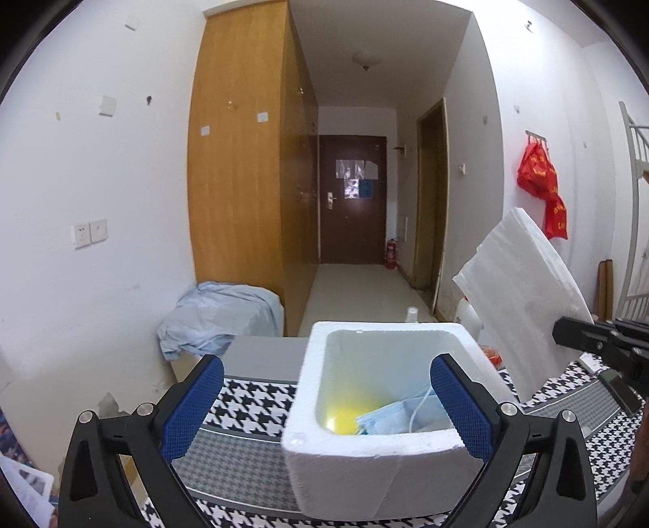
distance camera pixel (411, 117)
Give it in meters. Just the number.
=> 2.512
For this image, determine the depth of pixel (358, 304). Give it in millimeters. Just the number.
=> 2526
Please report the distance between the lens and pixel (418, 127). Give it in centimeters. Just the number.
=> 227.9
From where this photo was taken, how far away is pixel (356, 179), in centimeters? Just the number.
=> 355.7
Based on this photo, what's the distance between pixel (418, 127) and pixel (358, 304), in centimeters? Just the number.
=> 210.3
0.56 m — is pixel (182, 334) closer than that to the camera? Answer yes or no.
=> no
